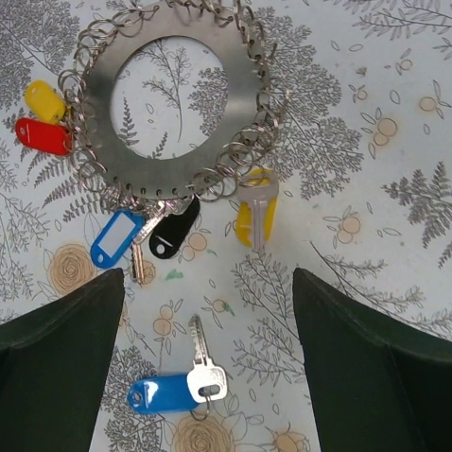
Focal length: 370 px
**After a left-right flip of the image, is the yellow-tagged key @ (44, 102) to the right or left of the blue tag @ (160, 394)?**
right

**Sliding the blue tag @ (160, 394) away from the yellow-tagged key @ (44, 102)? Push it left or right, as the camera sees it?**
right

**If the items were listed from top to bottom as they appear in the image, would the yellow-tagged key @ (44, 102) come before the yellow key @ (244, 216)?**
yes

